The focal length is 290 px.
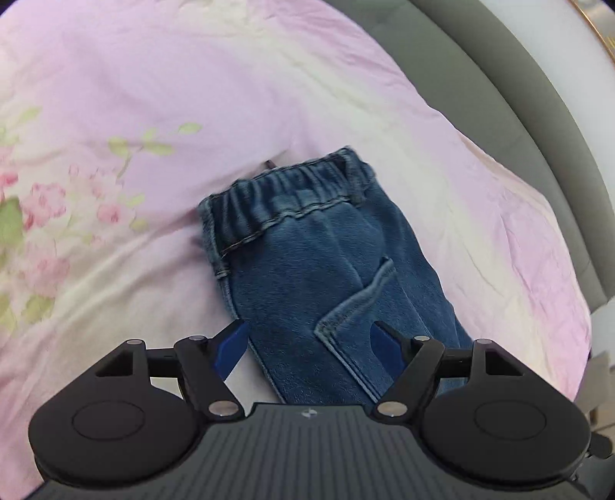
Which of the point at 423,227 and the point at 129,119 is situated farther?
the point at 423,227

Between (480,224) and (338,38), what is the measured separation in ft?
1.588

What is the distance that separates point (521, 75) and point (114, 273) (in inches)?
46.01

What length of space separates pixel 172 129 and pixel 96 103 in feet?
0.245

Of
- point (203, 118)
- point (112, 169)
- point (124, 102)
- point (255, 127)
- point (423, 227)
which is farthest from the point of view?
point (423, 227)

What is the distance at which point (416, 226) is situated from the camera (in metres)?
0.349

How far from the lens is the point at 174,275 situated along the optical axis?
157 mm

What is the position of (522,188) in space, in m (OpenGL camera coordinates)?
(0.695, 0.219, -0.716)

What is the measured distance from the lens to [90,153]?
0.143 metres

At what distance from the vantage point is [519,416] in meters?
0.046

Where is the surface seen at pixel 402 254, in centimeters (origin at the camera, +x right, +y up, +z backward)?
(9.3, 0.1, -27.2)

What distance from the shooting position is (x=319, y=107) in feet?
1.092

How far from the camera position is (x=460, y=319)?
33.2 centimetres

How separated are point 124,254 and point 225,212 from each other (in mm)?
75

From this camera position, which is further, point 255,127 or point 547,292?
point 547,292

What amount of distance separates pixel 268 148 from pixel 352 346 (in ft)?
0.608

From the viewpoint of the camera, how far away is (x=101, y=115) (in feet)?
0.513

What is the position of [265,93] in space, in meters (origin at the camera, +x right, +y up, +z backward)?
(-0.050, 0.184, -0.284)

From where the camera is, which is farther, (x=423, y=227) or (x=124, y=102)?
(x=423, y=227)

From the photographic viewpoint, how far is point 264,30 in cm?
36.5

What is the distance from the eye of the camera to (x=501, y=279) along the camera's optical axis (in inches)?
18.77

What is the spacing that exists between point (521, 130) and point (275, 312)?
3.421 feet

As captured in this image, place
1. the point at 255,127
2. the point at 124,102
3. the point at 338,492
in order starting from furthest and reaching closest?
the point at 255,127
the point at 124,102
the point at 338,492
